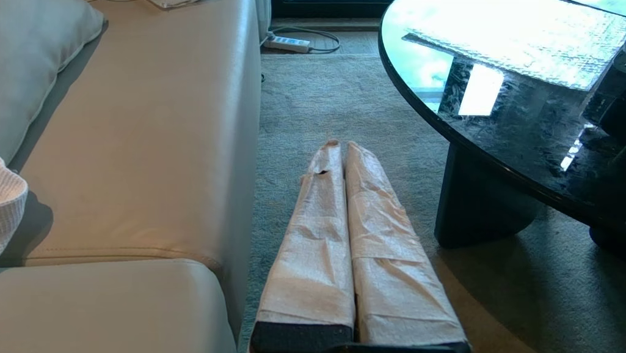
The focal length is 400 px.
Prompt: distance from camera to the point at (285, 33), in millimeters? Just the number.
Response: 1699

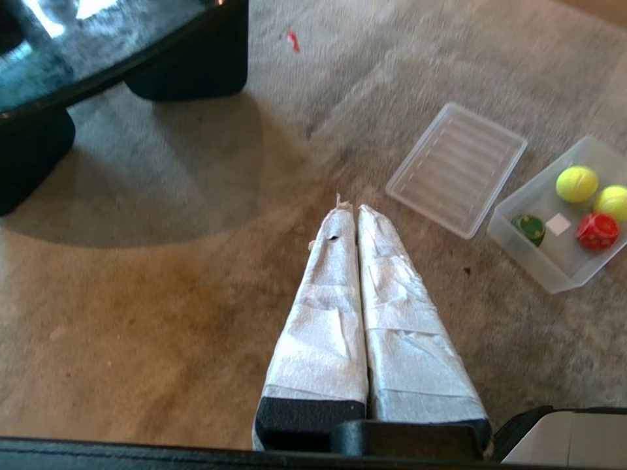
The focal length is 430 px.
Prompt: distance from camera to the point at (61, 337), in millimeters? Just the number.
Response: 691

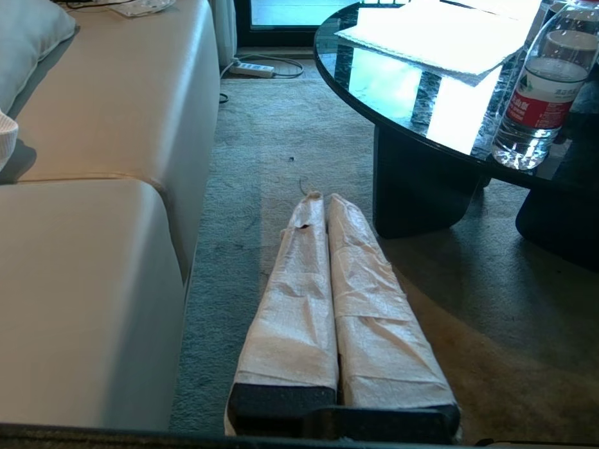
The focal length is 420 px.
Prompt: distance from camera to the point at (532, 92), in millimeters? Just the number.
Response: 485

